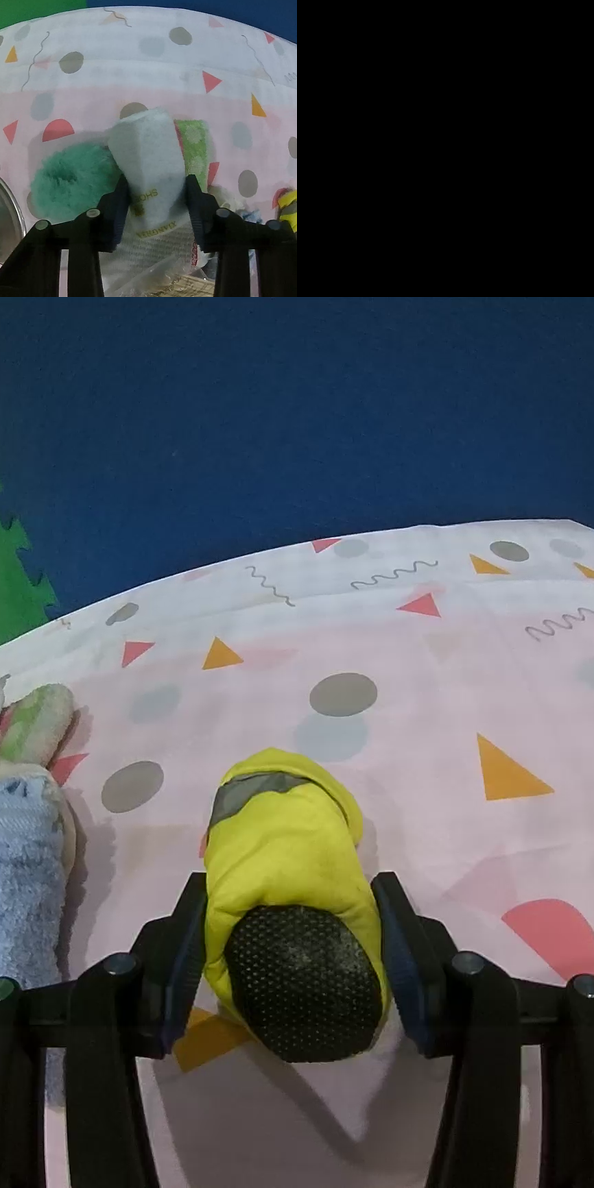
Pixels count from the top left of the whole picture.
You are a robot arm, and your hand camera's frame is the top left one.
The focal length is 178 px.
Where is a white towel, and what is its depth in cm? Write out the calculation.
Pixel: (149, 157)
Opposite edges: (127, 179), (185, 163)
Span in the image = sqrt((185 - 127)**2 + (179 - 163)**2) = 60 px
Real span ~ 3.8 cm
Depth = focal length * real span / span in the image = 178 * 3.8 / 60 = 11.3 cm
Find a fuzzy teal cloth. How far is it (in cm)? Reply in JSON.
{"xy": [70, 177], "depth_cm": 12.0}
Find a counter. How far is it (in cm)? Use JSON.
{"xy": [131, 68], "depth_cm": 18.7}
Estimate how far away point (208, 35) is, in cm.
21.2
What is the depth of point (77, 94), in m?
0.17
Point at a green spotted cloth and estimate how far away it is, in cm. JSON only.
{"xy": [195, 146], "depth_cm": 15.3}
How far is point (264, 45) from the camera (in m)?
0.23
